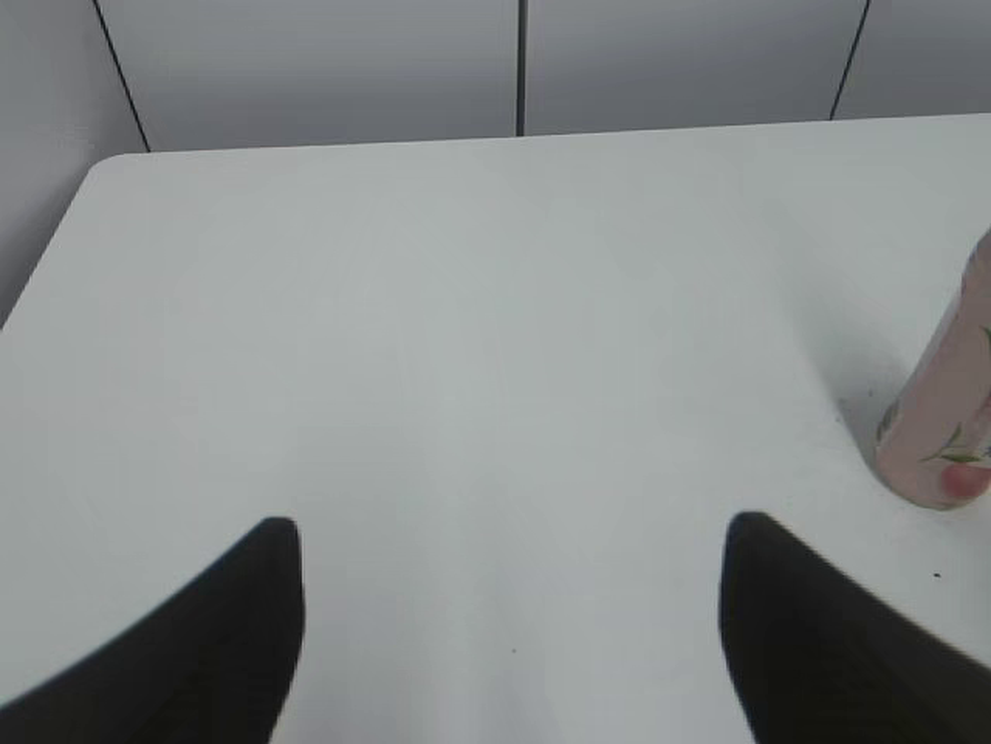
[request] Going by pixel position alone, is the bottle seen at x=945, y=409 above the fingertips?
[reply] Yes.
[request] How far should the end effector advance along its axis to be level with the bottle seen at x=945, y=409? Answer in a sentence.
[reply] Looking down the gripper's axis, the fingertips are behind the bottle seen at x=945, y=409 by 23.5 centimetres.
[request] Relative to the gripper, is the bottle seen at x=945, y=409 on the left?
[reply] No.
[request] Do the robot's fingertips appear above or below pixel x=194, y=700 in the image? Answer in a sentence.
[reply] In the image, the robot's fingertips are above pixel x=194, y=700.
